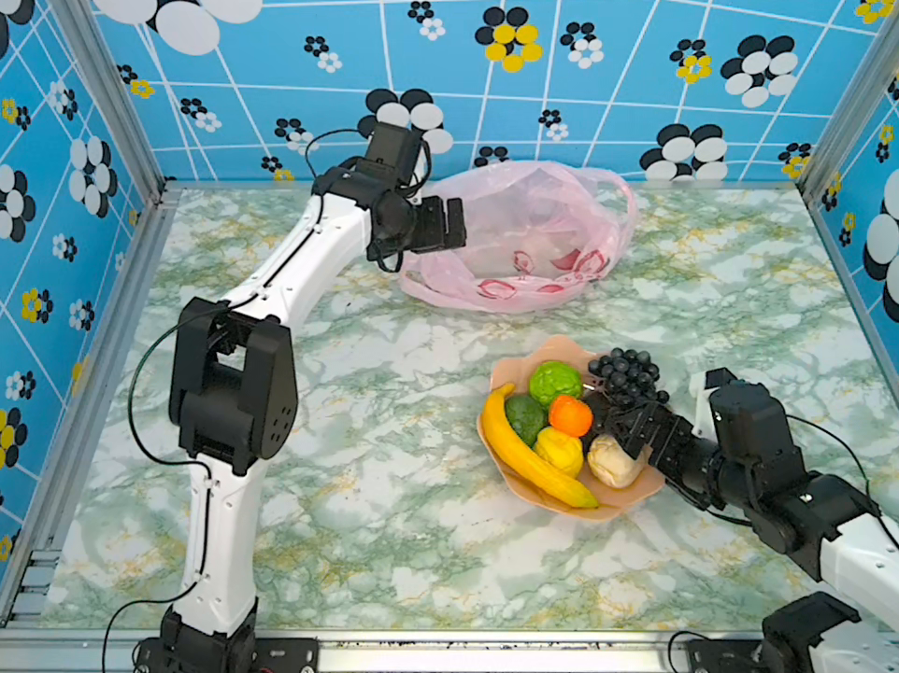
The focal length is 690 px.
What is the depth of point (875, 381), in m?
0.983
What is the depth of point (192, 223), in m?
1.174
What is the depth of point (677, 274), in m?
1.105
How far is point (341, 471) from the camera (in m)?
0.902
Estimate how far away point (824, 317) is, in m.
1.048
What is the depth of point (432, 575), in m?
0.822
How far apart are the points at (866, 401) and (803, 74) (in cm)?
50.8
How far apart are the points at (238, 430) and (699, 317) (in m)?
0.748
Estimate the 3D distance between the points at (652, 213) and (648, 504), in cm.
51.1
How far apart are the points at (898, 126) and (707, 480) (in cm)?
67.3
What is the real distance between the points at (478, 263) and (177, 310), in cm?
47.7
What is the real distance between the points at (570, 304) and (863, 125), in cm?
57.0
